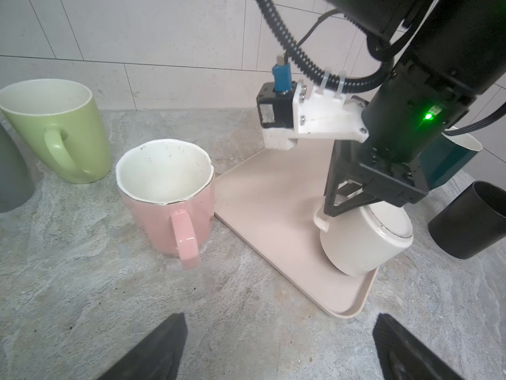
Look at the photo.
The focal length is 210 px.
Would the claim 'the green ceramic mug seen at x=85, y=131 sits to the left of the cream ceramic mug seen at x=363, y=243 from the camera's view' be a mistake?
=> No
If you cut the photo in half but wanted to keep the black cylindrical cup, which half would you throw away, right or left?
=> Left
If the pink ceramic mug seen at x=170, y=211 and the black cylindrical cup swapped places, would the pink ceramic mug seen at x=170, y=211 look smaller to the camera afterward?
=> Yes
Which side of the black cylindrical cup, left or right in the camera view, faces away from the pink ceramic mug seen at x=170, y=211?
=> Right
Name the side of the cream ceramic mug seen at x=363, y=243 where the pink ceramic mug seen at x=170, y=211 is, right or left.
=> Left
Which of the black cylindrical cup or the pink ceramic mug seen at x=170, y=211 could the wrist camera touch with a shorter straight move?
=> The pink ceramic mug
